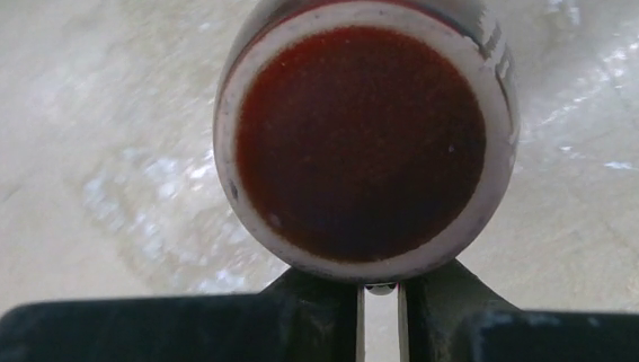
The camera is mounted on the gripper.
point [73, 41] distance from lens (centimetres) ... 18.6
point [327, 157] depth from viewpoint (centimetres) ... 7.7
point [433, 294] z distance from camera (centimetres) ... 7.8
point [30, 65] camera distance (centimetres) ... 19.4
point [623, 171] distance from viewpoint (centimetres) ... 15.9
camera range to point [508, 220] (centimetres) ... 17.6
